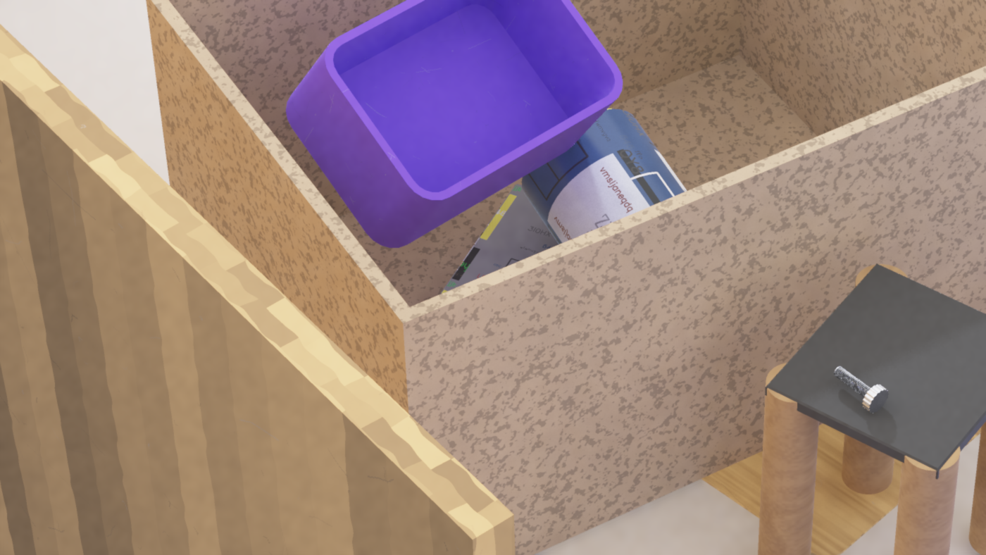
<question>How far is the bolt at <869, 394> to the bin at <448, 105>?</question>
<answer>Roughly 0.33 metres.</answer>
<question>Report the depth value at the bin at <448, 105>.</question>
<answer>Estimated at 1.88 metres.</answer>
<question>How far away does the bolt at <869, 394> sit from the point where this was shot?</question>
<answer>1.69 metres or so.</answer>
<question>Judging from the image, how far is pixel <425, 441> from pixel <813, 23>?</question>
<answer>~0.77 metres</answer>
